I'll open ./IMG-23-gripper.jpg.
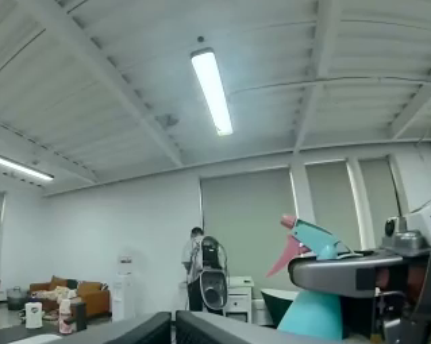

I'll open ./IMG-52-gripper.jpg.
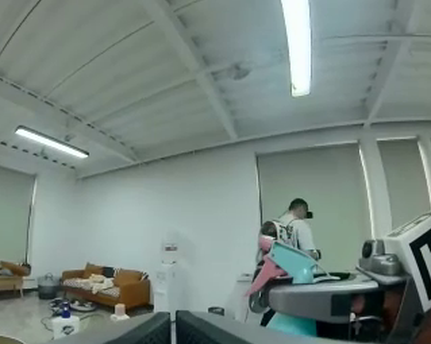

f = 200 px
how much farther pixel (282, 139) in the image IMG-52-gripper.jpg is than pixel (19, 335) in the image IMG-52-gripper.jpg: 2.06 metres
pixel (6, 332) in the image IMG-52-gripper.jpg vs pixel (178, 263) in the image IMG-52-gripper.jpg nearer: pixel (6, 332) in the image IMG-52-gripper.jpg
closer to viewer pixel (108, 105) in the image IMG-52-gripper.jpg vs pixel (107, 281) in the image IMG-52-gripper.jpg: pixel (108, 105) in the image IMG-52-gripper.jpg
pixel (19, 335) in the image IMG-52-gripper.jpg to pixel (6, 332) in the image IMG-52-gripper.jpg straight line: 0.19 metres
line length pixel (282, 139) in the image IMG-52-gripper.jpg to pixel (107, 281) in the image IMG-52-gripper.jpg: 3.71 metres
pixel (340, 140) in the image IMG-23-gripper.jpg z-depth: 3.17 metres
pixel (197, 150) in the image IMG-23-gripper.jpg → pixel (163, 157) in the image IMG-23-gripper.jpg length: 0.61 metres
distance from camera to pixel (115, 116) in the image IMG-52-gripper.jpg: 2.58 metres
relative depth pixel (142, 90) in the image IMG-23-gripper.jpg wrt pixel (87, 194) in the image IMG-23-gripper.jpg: -1.70 metres
